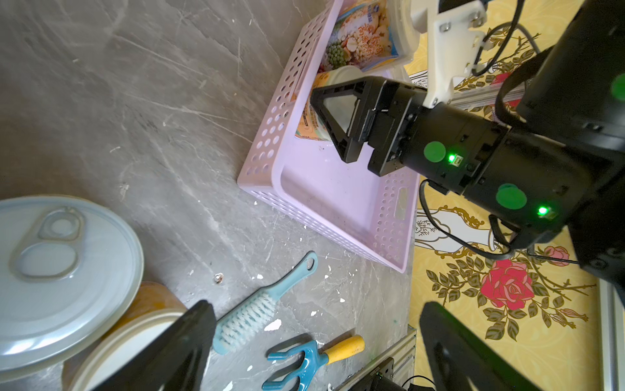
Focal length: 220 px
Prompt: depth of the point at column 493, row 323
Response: 23.7 inches

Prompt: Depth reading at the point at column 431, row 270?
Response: 28.4 inches

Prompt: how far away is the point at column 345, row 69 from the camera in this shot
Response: 9.0 inches

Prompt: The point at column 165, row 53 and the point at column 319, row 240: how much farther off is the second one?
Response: 6.2 inches

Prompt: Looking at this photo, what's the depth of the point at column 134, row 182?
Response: 6.8 inches

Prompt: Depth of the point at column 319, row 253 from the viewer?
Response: 13.5 inches

